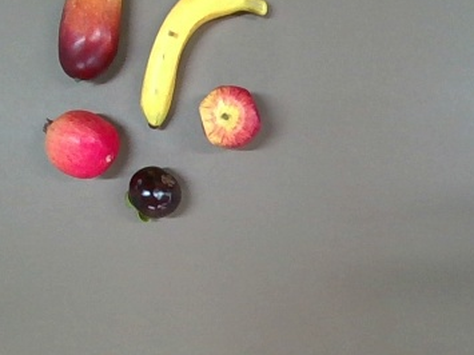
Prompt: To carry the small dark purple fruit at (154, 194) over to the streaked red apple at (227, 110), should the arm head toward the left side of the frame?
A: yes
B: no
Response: B: no

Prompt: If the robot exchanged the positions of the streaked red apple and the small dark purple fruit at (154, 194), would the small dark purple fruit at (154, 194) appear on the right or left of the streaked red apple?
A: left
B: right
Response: B: right

